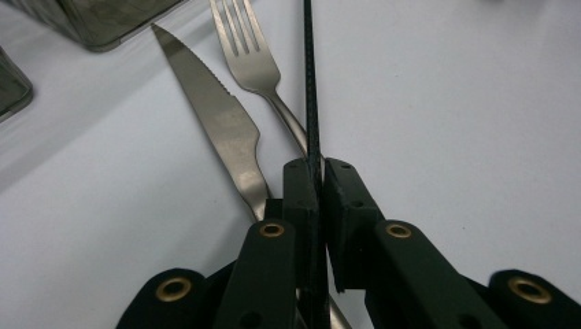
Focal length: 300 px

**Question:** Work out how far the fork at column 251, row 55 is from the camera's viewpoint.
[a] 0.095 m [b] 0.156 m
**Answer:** [b]

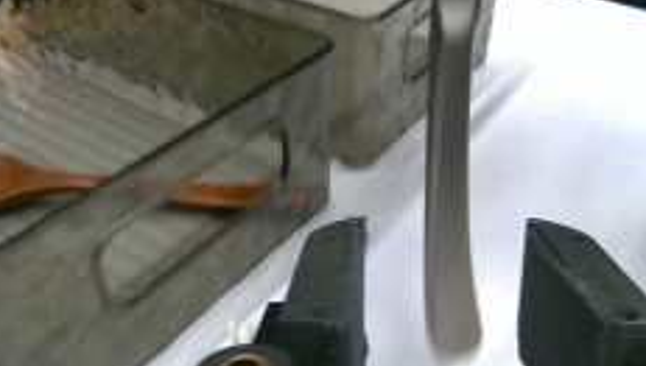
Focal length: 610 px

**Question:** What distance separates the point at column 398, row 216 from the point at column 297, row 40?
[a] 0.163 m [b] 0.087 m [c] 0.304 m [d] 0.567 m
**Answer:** [b]

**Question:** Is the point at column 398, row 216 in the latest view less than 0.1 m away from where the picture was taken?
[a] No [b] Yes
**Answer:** [a]

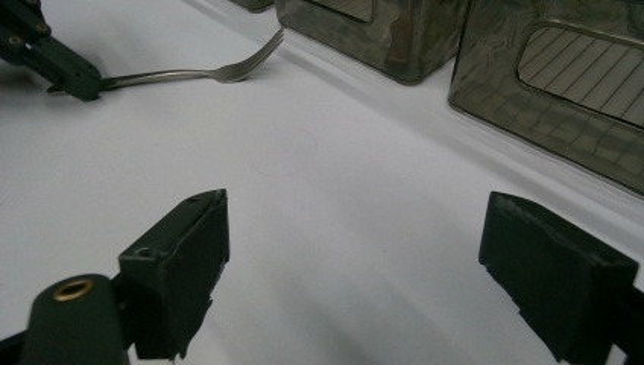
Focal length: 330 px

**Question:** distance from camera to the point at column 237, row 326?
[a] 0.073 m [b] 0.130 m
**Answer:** [b]

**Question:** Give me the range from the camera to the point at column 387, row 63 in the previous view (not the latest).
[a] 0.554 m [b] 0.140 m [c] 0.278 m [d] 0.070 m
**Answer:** [c]

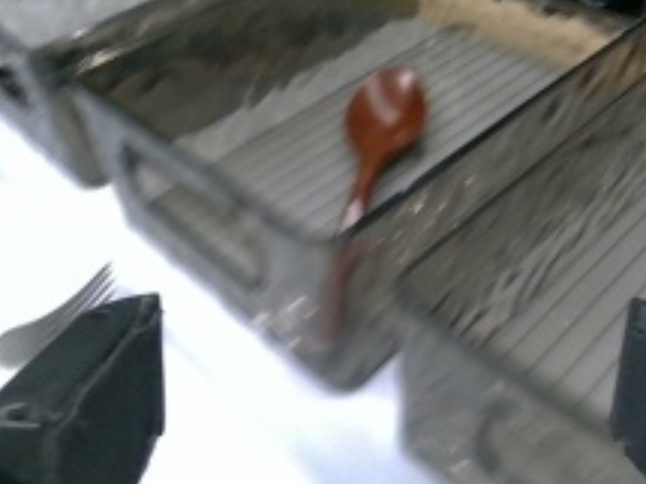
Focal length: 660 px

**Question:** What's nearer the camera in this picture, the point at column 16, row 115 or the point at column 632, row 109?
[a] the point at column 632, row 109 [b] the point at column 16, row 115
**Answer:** [a]

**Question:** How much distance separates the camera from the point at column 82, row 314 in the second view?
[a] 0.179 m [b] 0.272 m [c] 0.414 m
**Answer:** [a]

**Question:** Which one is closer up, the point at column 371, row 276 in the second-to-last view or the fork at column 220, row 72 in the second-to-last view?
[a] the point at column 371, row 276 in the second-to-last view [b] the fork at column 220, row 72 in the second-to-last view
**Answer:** [a]

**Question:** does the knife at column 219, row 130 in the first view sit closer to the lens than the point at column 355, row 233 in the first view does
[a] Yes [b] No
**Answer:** [b]

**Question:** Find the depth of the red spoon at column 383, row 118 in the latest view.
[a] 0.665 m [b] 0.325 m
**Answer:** [b]

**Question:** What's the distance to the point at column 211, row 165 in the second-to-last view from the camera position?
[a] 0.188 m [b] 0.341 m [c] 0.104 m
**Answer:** [a]

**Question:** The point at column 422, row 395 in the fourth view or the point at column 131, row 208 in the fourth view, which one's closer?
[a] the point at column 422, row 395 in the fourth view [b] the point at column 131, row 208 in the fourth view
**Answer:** [a]

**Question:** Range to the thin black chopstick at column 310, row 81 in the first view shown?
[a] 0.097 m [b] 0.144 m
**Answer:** [b]

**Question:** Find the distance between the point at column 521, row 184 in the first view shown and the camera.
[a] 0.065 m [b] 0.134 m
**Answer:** [b]

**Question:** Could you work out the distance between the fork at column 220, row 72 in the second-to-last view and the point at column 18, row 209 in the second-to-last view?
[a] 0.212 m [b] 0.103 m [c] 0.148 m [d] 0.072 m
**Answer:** [c]

